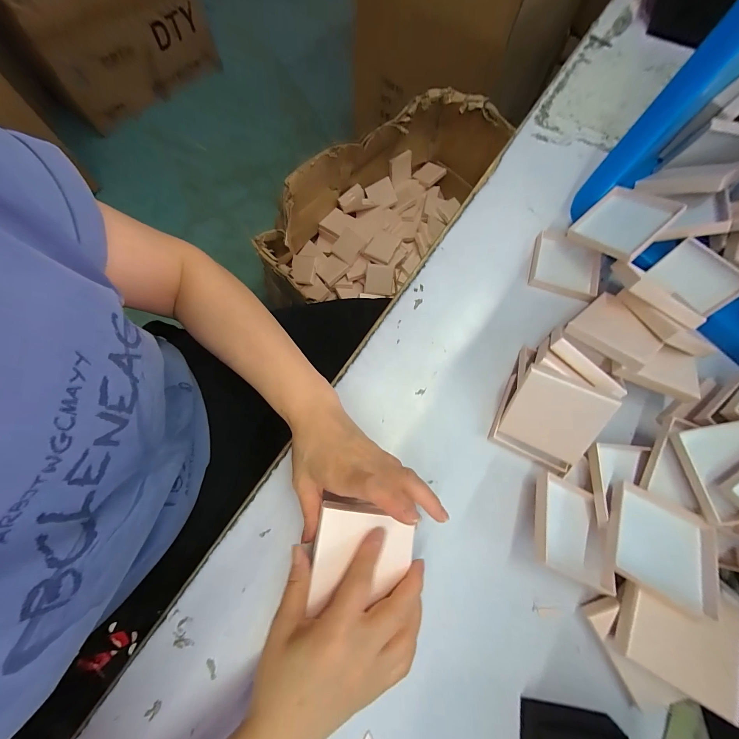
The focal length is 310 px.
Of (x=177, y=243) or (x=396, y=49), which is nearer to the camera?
(x=177, y=243)

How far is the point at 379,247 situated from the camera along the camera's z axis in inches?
34.52

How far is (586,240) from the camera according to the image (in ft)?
1.175

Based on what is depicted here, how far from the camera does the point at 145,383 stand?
21.4 cm

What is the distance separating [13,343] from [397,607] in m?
0.274

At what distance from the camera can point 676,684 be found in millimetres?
228

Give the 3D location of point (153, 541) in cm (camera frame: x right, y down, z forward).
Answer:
(-17.7, 14.2, 25.7)

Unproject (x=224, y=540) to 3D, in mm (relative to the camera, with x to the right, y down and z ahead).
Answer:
(-133, 157, 288)

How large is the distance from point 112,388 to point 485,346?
331 mm

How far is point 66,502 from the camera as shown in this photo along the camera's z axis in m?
0.168

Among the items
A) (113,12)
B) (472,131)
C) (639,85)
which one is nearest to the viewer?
(639,85)

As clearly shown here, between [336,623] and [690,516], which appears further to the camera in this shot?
[690,516]

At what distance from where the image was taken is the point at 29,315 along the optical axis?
0.154 meters

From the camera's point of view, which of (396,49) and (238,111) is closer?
(396,49)

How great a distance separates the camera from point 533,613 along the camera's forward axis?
277 mm

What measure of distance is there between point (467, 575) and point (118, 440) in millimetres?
305

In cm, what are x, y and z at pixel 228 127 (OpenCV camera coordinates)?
(-68.8, -118.2, 152.7)

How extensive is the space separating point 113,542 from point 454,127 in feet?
3.767

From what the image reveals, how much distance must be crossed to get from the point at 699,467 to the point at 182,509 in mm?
449

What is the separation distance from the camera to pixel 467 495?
316 mm

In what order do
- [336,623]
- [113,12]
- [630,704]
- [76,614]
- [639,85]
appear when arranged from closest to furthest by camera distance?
[76,614], [336,623], [630,704], [639,85], [113,12]

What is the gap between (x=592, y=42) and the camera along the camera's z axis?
528 mm

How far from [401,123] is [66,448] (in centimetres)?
97.5
